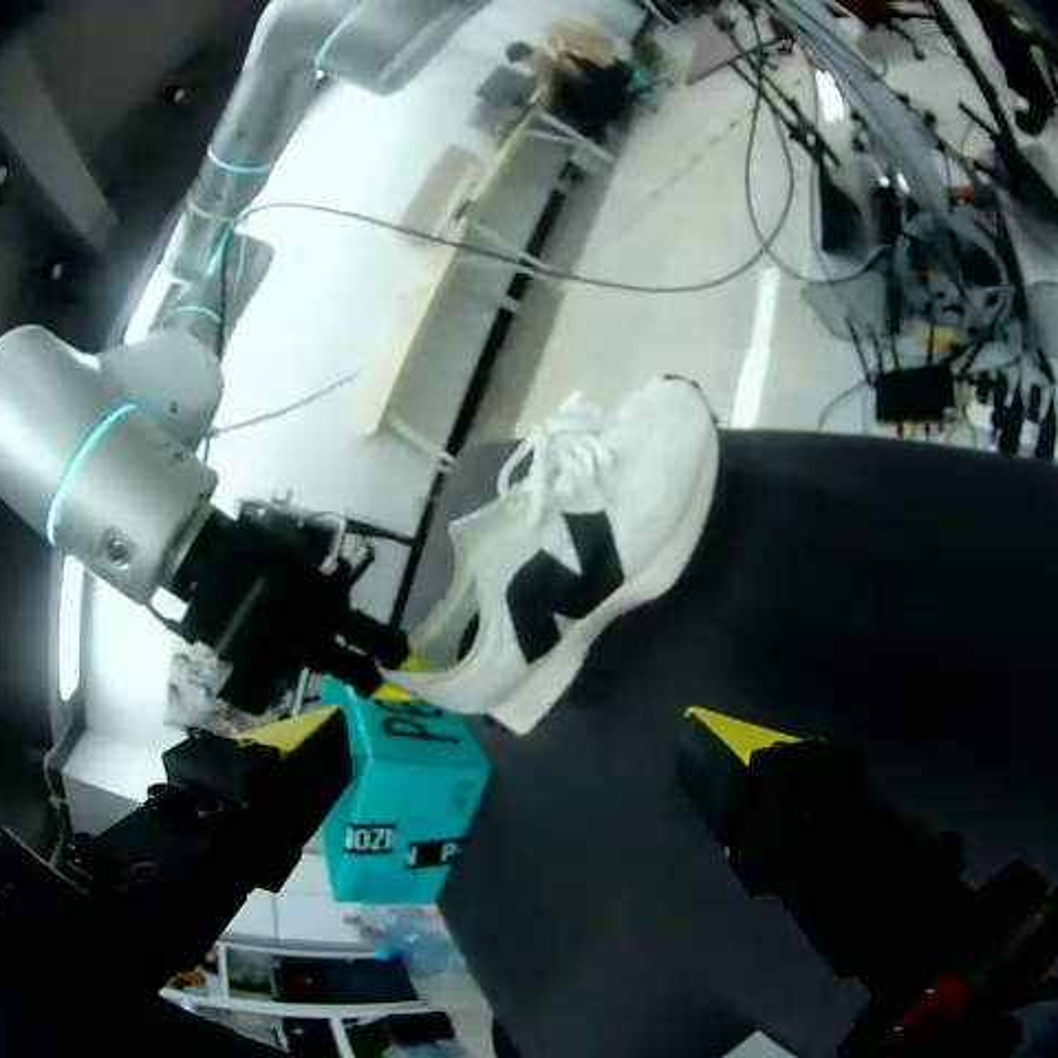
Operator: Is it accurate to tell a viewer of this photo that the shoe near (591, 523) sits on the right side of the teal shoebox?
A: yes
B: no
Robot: A
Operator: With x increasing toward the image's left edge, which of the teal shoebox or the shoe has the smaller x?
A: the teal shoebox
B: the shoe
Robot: B
